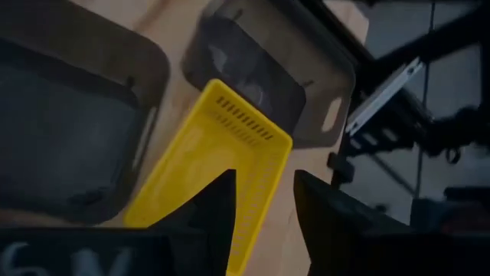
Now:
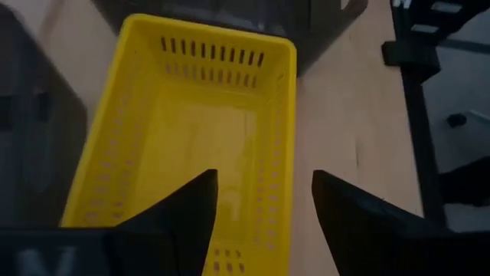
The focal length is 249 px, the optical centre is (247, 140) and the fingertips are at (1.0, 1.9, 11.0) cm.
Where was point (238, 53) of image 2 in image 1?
[259, 128]
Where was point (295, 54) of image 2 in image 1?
[290, 148]
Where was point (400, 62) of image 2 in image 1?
[335, 168]
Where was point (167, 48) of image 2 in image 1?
[220, 103]
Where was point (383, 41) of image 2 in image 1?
[331, 151]
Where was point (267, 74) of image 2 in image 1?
[267, 146]
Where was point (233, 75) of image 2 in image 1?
[245, 135]
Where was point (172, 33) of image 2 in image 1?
[231, 99]
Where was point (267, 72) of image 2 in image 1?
[268, 145]
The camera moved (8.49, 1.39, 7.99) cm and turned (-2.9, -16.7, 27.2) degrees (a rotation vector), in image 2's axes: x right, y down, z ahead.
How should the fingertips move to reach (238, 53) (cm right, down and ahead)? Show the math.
Same point in image 1: (259, 128)
Lens distortion: small
Corrected for the turn = (259, 128) rotated by (2.9, 16.7, -27.2) degrees = (322, 93)
Shift in x = 322 - 238 = 84 px
Pixels from centre = 322 - 247 = 75 px
Depth = (focal length * move right - pixels from centre * move ahead) / shift = (249 * 8.49 - 75 * 7.99) / 84 = (2114.01 - 599.25) / 84 = 1514.76 / 84 = 18.0 cm
Right of the camera = (x - centre x) * depth / focal length = (238 - 247) * 18.0 / 249 = -0.7 cm
Down from the camera = (y - centre y) * depth / focal length = (53 - 140) * 18.0 / 249 = -6.3 cm
From the fingertips = (right, down, depth) - fingertips = (-0.7, -6.3, 18.0) - (1.0, 1.9, 11.0) = (-1.7, -8.2, 7.0) cm
Between the fingers? no
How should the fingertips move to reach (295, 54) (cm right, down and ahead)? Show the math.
Same point in image 1: (290, 148)
Lens distortion: small
Corrected for the turn = (290, 148) rotated by (2.9, 16.7, -27.2) degrees = (364, 95)
Shift in x = 364 - 295 = 69 px
Pixels from centre = 364 - 247 = 117 px
Depth = (focal length * move right - pixels from centre * move ahead) / shift = (249 * 8.49 - 117 * 7.99) / 69 = (2114.01 - 934.83) / 69 = 1179.18 / 69 = 17.1 cm
Right of the camera = (x - centre x) * depth / focal length = (295 - 247) * 17.1 / 249 = 3.3 cm
Down from the camera = (y - centre y) * depth / focal length = (54 - 140) * 17.1 / 249 = -5.9 cm
From the fingertips = (right, down, depth) - fingertips = (3.3, -5.9, 17.1) - (1.0, 1.9, 11.0) = (2.3, -7.8, 6.1) cm
Between the fingers? no
